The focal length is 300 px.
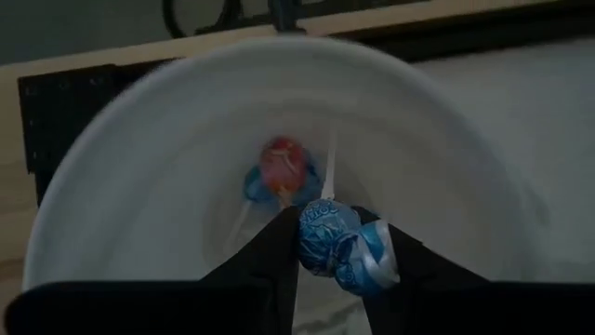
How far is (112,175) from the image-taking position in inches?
3.92

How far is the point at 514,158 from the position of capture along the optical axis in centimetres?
19.8

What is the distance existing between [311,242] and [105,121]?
0.07 meters

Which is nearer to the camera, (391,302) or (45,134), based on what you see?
(391,302)

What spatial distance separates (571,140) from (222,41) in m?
0.24

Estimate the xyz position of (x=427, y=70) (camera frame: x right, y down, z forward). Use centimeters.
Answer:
(8.6, -6.7, 20.1)

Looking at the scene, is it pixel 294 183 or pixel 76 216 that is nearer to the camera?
pixel 76 216

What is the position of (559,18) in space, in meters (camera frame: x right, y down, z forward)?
(0.168, -0.099, 0.194)

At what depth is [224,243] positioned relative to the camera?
0.618 ft

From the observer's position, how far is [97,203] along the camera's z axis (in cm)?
9.9

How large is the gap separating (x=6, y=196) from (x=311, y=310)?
8.47 inches

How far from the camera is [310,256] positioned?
0.09 m

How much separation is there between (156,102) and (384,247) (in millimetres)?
79

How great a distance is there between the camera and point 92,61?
19.5cm

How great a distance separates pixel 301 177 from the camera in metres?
0.17

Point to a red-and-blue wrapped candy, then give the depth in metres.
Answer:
(283, 167), 0.171 metres

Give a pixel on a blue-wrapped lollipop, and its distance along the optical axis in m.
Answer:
(332, 244), 0.085 m

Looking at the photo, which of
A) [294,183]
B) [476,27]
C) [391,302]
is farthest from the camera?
[476,27]

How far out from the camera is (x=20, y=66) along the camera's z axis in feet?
0.65

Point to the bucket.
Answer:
[167,186]
